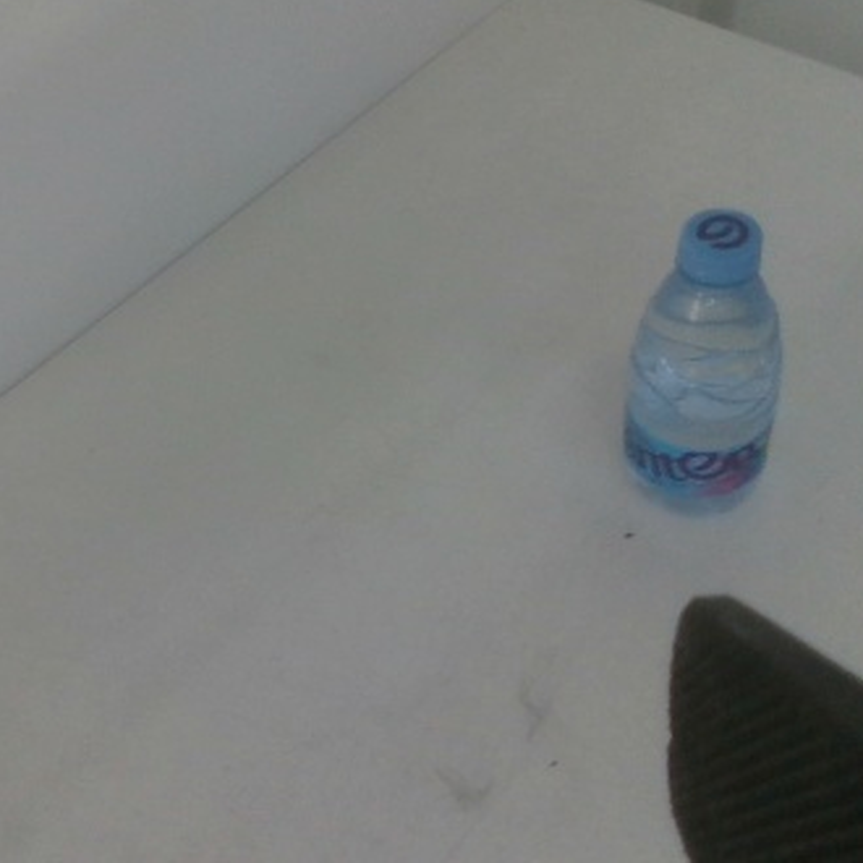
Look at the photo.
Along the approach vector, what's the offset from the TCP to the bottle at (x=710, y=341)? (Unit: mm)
Roughly 356 mm ahead of the tips.
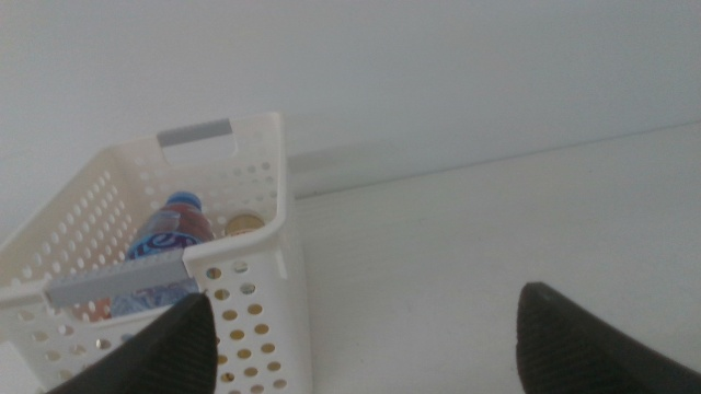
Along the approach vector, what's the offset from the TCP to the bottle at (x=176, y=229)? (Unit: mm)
Roughly 267 mm ahead of the tips.
